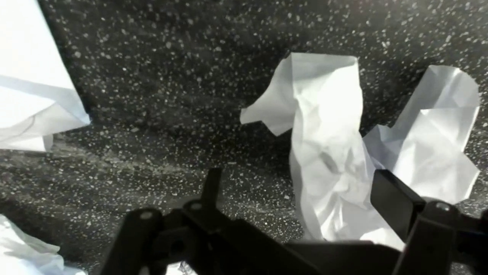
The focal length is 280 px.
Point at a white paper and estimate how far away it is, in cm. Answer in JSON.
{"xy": [41, 106], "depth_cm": 13.6}
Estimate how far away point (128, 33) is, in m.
0.150
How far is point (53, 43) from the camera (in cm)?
14.6
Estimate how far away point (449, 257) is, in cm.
8.1
